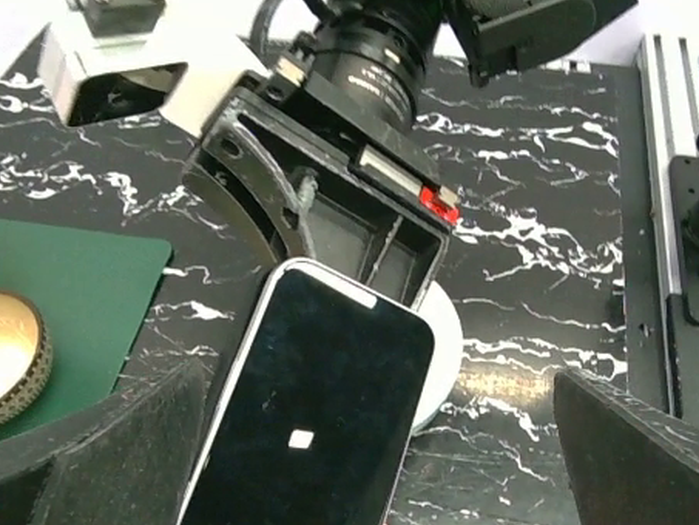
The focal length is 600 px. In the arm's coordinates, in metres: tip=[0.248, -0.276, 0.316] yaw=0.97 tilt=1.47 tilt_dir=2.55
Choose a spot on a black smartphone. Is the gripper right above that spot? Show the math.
Black smartphone: pixel (290, 488)
Going straight down, the gripper lands at: (387, 483)
Offset right in the image ≈ -0.032 m
Offset up in the image ≈ -0.007 m
Image right, in the arm's axes = (cos(yaw), sin(yaw)) = (cos(0.97), sin(0.97)) = (0.565, 0.825)
Image up, in the arm's axes = (-sin(yaw), cos(yaw)) = (-0.825, 0.565)
Move = offset right × image right + offset up × image up = -0.032 × (0.565, 0.825) + (-0.007) × (-0.825, 0.565) = (-0.012, -0.030) m
New position = tip + move = (0.248, -0.276) + (-0.012, -0.030) = (0.236, -0.306) m
Length of the move = √((-0.012)² + (-0.030)²) = 0.032 m
Lined up (within 0.02 m)? 0.032 ≥ 0.02, so no
